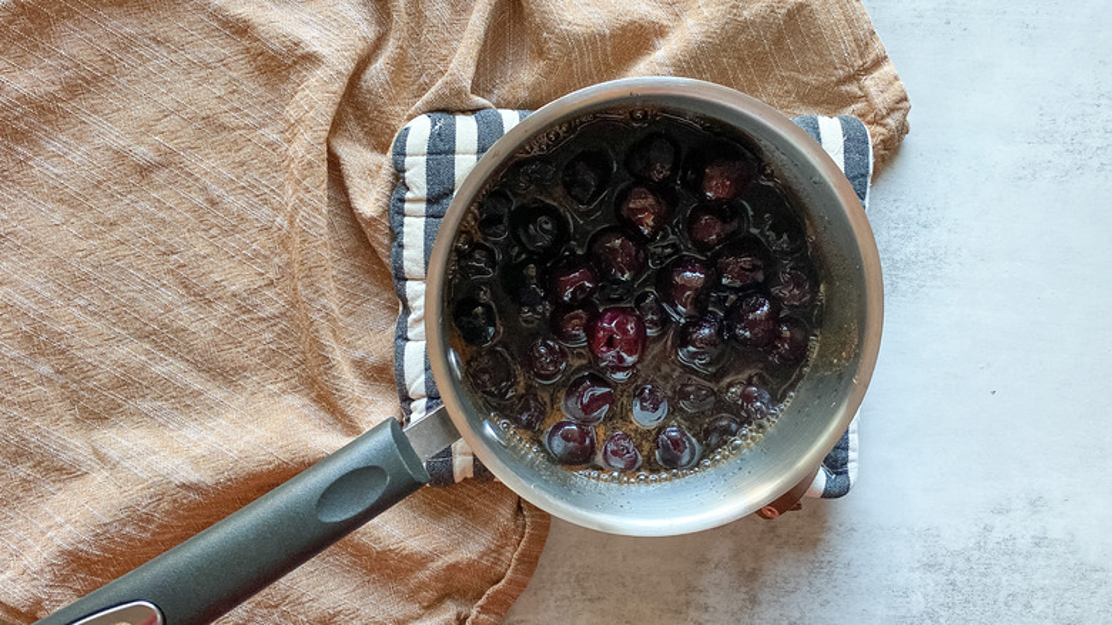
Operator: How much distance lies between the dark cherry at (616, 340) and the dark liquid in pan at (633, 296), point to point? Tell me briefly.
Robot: 21 mm or so.
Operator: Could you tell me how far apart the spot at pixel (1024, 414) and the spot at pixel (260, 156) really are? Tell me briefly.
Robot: approx 351 mm
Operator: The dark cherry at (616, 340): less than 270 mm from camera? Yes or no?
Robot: No.
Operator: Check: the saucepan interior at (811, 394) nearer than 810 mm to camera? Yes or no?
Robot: Yes.
